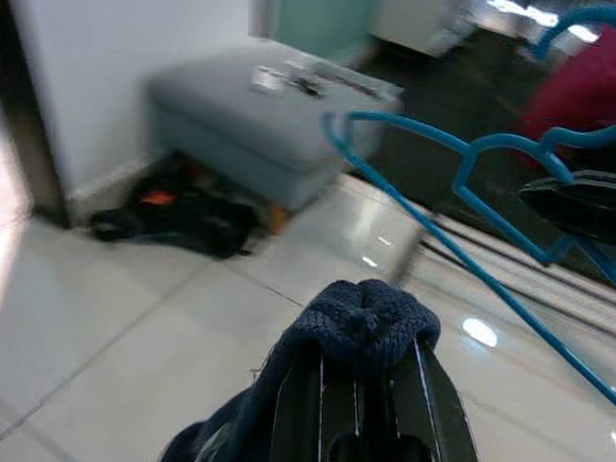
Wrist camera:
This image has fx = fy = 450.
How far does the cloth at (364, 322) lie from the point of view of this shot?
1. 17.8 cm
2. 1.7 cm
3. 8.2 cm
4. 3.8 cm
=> 3
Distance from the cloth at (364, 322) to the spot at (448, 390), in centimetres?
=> 1.9 cm
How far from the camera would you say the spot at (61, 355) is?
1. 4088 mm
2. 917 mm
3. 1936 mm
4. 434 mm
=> 2
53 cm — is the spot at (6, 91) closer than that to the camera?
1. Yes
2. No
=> 2
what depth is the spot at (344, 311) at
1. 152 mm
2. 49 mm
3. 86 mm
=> 3
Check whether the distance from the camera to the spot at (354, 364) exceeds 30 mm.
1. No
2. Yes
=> 2
